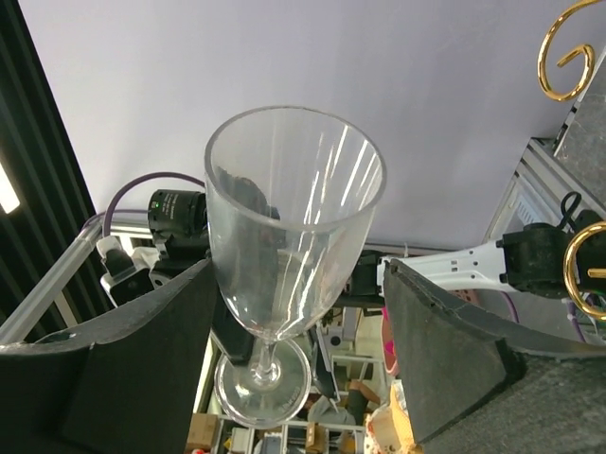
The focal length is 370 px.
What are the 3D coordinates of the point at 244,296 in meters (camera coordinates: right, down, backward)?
(-0.021, 0.024, -0.132)

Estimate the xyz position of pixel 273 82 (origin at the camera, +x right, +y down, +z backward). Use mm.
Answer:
(-53, -261, -659)

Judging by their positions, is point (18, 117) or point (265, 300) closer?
point (265, 300)

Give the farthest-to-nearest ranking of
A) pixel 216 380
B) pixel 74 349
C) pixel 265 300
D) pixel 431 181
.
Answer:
pixel 431 181, pixel 216 380, pixel 265 300, pixel 74 349

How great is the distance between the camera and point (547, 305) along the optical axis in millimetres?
612

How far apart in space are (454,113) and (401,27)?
0.18 metres

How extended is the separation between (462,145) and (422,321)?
0.70 meters

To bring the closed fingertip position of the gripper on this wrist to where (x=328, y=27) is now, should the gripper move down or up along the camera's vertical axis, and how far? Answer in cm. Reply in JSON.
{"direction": "up", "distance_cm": 34.4}

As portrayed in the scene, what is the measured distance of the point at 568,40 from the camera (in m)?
0.59

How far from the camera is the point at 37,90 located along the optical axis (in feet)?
7.00

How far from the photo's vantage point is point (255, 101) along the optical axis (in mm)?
683

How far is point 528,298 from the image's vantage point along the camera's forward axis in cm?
66.8

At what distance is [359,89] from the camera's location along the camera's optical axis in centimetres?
65.7

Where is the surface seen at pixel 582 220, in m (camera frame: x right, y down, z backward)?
(0.409, -0.011, -0.534)

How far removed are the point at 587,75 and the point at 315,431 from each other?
13.226 ft

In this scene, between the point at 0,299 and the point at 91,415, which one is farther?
the point at 0,299

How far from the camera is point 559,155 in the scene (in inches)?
24.25

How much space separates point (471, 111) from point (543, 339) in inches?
27.24

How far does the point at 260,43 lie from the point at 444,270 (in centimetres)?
47.1

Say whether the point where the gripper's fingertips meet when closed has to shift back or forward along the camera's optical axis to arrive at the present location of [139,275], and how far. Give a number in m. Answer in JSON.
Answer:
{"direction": "forward", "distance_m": 0.195}

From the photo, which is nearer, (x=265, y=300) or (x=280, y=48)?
(x=265, y=300)

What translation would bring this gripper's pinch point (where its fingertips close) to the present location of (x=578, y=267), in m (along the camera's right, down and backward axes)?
(0.350, 0.032, -0.313)

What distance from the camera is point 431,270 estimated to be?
53.3cm

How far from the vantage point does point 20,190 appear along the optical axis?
2.09 metres

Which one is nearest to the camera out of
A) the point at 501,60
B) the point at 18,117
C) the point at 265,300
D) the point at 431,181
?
the point at 265,300

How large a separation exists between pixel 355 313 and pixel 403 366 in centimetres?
79.4

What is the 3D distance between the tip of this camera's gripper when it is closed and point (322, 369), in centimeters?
56.9
